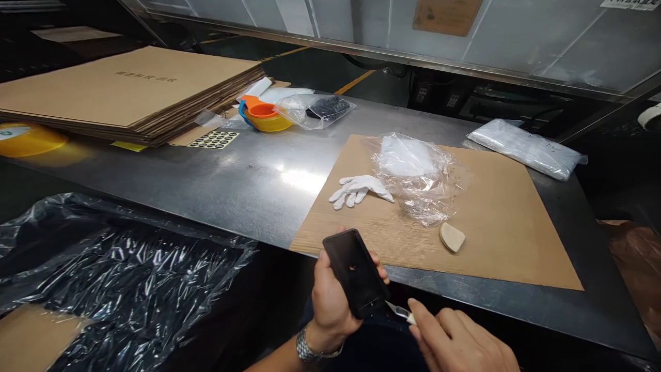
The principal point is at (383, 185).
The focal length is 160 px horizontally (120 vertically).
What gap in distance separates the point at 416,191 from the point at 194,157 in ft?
1.887

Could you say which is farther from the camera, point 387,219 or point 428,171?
point 428,171

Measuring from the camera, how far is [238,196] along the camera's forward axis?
36.4 cm

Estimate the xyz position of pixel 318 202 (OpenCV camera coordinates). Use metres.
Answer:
(-0.145, 0.049, 0.365)

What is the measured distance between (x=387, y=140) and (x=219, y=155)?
1.457 ft

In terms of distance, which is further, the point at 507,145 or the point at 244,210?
the point at 507,145

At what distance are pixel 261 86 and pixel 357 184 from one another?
589 millimetres

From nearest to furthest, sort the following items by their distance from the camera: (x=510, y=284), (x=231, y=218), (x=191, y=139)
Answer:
1. (x=510, y=284)
2. (x=231, y=218)
3. (x=191, y=139)

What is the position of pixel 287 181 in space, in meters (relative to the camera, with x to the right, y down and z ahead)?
(-0.231, -0.015, 0.395)

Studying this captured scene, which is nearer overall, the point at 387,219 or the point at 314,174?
the point at 387,219

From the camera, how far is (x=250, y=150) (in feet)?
1.458

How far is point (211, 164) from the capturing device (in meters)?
0.406

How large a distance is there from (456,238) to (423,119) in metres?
0.537

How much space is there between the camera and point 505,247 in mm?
337

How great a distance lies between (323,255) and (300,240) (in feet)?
0.476

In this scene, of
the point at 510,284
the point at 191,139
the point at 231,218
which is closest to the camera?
the point at 510,284

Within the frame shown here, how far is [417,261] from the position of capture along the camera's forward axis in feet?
1.002

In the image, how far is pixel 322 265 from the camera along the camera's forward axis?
0.628 feet

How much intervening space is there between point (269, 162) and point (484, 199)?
1.834 ft

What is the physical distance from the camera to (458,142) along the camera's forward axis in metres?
0.543

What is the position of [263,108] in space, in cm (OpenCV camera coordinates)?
(-35.1, -29.9, 47.7)

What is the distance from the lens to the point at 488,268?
1.013ft

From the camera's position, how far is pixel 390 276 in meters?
0.290
